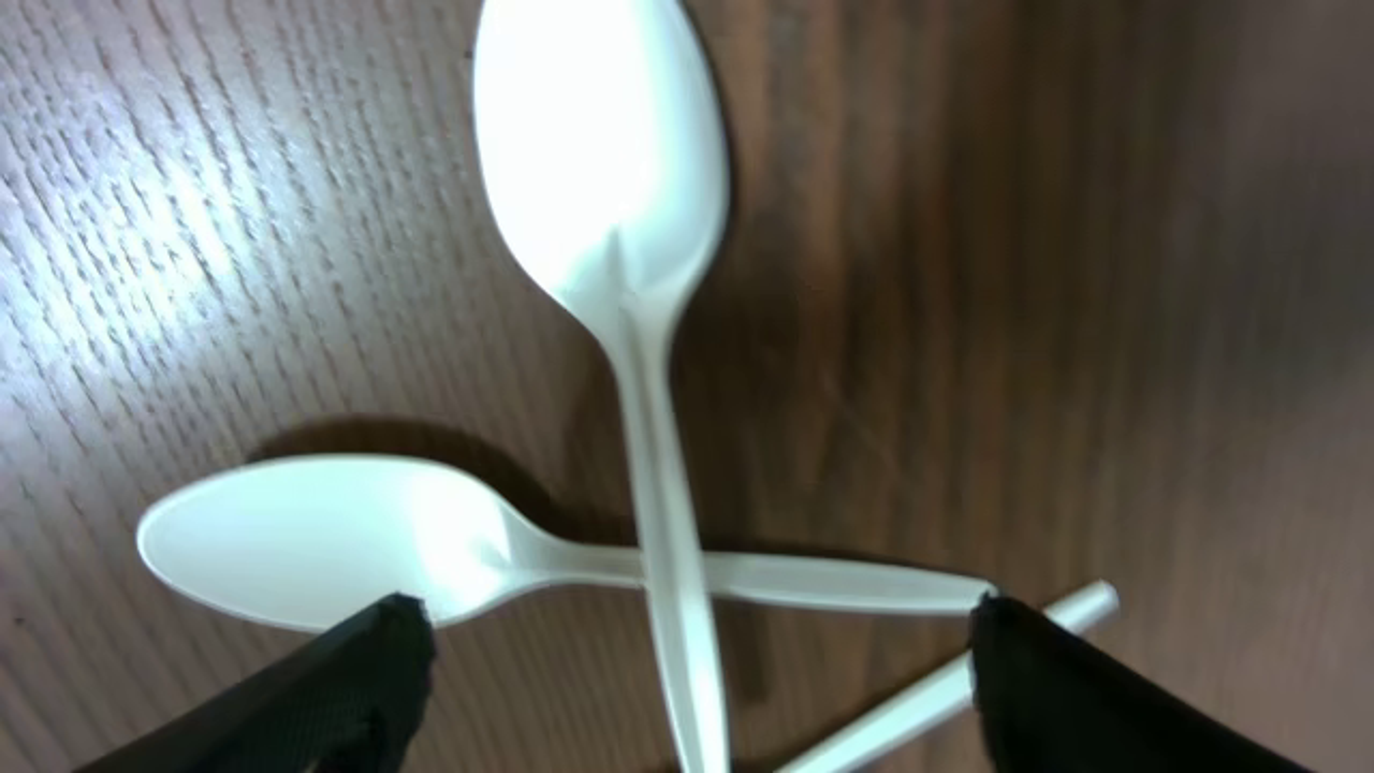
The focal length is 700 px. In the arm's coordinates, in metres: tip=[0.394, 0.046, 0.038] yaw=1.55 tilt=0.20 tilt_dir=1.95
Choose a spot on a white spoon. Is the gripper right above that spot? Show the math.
White spoon: pixel (303, 535)
Spot straight below the gripper: (644, 469)
Error right in the image ≈ -0.061 m
Error up in the image ≈ -0.002 m
Image right, in the arm's axes = (cos(yaw), sin(yaw)) = (cos(1.55), sin(1.55)) = (0.021, 1.000)
Image up, in the arm's axes = (-sin(yaw), cos(yaw)) = (-1.000, 0.021)
Move = error right × image right + error up × image up = -0.061 × (0.021, 1.000) + (-0.002) × (-1.000, 0.021) = (0.001, -0.061) m
New position = tip + move = (0.394, 0.046) + (0.001, -0.061) = (0.395, -0.015) m
Distance to move = √(0.001² + (-0.061)²) = 0.061 m
Lined up (within 0.02 m)? 0.061 ≥ 0.02, so no
